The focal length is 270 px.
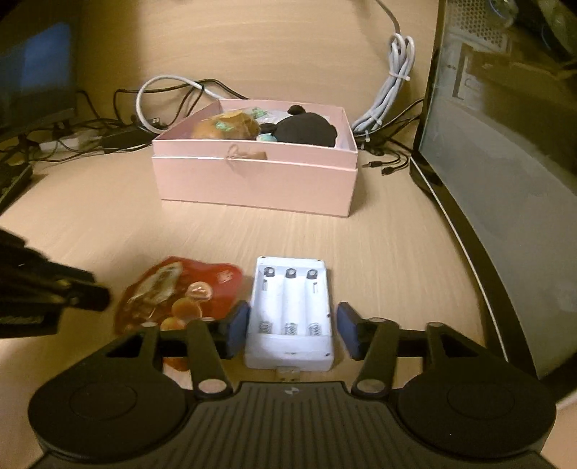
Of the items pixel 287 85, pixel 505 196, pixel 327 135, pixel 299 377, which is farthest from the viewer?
pixel 287 85

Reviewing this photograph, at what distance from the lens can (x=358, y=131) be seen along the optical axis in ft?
1.248

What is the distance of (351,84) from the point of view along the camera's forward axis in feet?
1.163

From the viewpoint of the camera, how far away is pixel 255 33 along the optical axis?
1.038ft

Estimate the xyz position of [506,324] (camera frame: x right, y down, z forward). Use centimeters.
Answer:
(14.1, 4.9, 13.3)

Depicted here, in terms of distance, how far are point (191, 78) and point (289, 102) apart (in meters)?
0.183

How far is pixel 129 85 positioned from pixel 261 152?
1.282 ft

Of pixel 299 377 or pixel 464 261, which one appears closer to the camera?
pixel 299 377

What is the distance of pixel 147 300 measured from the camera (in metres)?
0.154

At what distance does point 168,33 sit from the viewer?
314 millimetres

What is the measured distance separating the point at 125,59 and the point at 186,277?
1.551 feet

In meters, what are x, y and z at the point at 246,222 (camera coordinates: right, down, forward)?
(-0.042, -0.026, 0.245)

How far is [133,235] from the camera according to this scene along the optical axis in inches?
8.74

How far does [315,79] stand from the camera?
1.174 feet

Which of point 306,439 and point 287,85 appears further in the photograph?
point 287,85

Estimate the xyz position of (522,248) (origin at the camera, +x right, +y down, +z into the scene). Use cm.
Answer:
(15.0, -0.1, 13.0)

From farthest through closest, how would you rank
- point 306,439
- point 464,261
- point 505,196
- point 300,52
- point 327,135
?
point 300,52
point 327,135
point 464,261
point 505,196
point 306,439

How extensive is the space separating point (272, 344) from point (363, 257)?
0.120 m

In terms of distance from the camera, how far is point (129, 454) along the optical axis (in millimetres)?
32

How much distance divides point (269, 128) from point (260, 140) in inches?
1.15

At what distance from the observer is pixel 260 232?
23.5 centimetres

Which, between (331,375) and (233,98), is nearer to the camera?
(331,375)

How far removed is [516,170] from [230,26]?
424 mm
